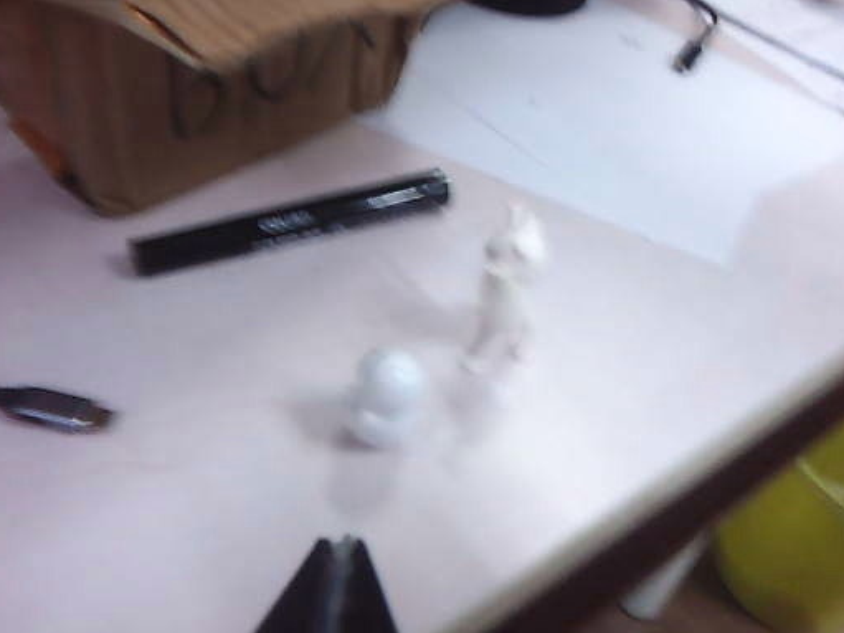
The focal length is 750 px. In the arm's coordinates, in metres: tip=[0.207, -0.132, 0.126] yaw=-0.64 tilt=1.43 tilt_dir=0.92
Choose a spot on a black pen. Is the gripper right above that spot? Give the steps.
Black pen: pixel (291, 220)
Spot straight below the gripper: below the image
Offset right in the image ≈ -0.038 m
Offset up in the image ≈ 0.207 m
Image right, in the arm's axes = (cos(yaw), sin(yaw)) = (cos(-0.64), sin(-0.64)) = (0.802, -0.597)
Image up, in the arm's axes = (-sin(yaw), cos(yaw)) = (0.597, 0.802)
Move = offset right × image right + offset up × image up = -0.038 × (0.802, -0.597) + 0.207 × (0.597, 0.802) = (0.093, 0.189) m
New position = tip + move = (0.207, -0.132) + (0.093, 0.189) = (0.300, 0.057) m
Length of the move = √(0.093² + 0.189²) = 0.211 m
Lined up (within 0.02 m)? 0.211 ≥ 0.02, so no
